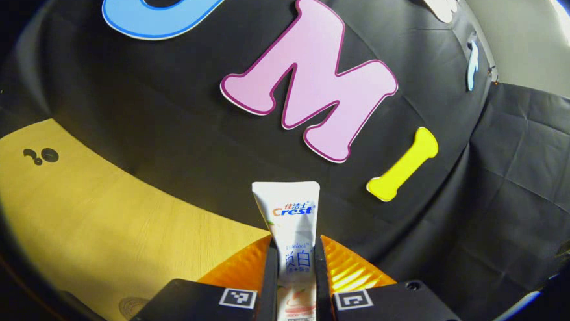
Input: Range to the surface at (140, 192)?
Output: 15.8 inches
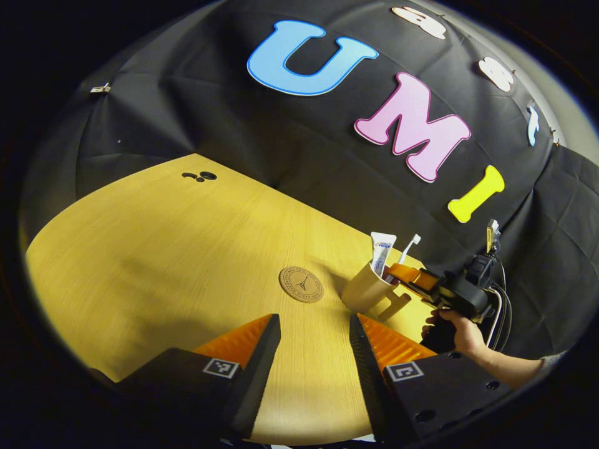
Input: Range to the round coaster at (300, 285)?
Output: 13.1 inches
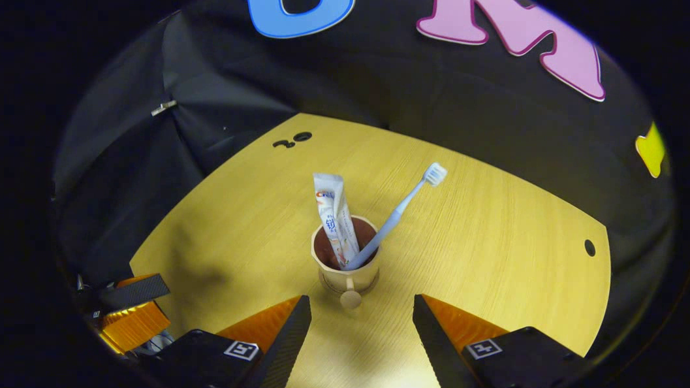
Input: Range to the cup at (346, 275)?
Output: 7.9 inches
